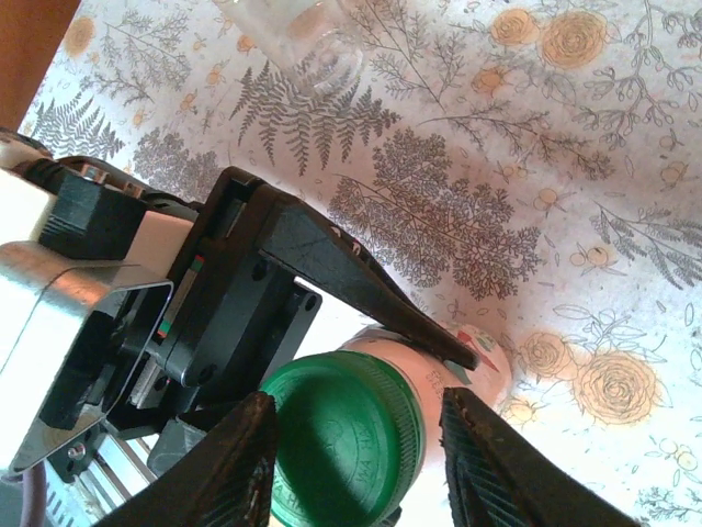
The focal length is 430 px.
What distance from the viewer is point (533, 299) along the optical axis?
266mm

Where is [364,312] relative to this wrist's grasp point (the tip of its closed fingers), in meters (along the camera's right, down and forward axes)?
(0.002, -0.018, 0.039)

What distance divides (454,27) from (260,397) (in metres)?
0.311

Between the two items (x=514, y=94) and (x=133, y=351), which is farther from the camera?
(x=514, y=94)

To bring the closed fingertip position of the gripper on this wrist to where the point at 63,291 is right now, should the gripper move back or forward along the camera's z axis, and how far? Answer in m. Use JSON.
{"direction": "back", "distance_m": 0.017}

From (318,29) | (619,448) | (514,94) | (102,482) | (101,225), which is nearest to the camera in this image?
(101,225)

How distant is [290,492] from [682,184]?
26.9 cm

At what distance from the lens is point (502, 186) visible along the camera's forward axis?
0.281 meters

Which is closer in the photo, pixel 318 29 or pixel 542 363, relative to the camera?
pixel 542 363

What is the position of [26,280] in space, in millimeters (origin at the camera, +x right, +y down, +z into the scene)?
(-60, 2, 78)

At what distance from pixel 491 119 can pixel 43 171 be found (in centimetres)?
26.7

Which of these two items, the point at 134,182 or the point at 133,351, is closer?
the point at 133,351

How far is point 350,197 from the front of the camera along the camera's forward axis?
1.060ft

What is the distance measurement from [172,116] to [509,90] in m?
0.303

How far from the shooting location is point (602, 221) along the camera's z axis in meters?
0.256

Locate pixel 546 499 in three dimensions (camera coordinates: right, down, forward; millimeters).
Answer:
(24, 29, 52)

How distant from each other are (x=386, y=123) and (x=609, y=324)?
20.1 cm

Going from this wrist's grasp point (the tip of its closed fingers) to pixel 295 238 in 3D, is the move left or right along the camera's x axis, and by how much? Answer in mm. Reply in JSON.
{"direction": "left", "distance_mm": 20}

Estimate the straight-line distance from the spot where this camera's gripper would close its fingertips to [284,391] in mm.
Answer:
18

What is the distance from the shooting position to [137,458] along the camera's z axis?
0.371 meters

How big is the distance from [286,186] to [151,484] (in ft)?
1.001

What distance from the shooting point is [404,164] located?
310 mm

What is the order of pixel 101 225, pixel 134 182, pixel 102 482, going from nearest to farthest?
pixel 101 225 < pixel 134 182 < pixel 102 482

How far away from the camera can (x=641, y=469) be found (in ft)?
0.770

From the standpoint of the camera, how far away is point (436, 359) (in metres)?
0.134

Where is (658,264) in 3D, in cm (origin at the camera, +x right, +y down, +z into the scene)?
(17.6, -0.2, 24.3)

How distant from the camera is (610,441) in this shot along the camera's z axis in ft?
0.794
